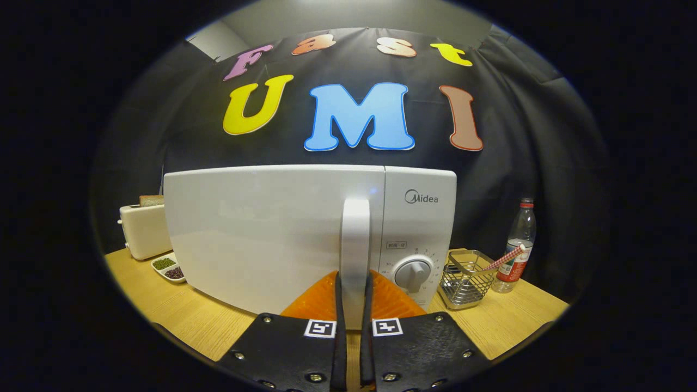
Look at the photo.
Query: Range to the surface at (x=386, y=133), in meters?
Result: ~0.466 meters
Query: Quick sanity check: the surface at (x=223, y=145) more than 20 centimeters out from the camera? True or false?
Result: true
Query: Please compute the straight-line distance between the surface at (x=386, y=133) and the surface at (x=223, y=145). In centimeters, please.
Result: ~58.3 centimeters
